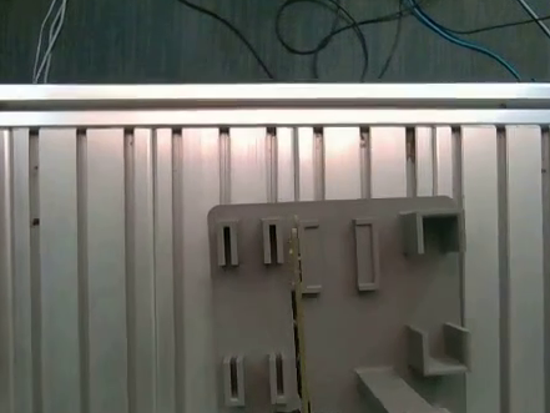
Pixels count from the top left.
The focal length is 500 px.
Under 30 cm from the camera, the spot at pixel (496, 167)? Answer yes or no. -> no
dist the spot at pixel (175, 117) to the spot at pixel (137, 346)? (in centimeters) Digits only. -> 19.4
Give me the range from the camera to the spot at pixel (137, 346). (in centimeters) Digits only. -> 40.4
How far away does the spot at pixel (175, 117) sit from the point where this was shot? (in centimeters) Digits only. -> 42.3
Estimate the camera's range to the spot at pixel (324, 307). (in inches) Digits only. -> 16.0
